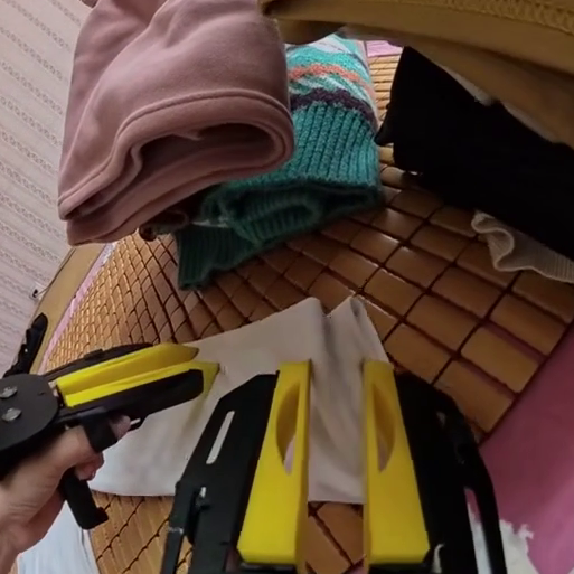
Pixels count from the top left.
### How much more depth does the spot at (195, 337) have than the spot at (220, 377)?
5 cm.

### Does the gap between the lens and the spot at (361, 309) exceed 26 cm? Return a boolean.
False

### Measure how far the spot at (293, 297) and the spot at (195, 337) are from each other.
10 cm.

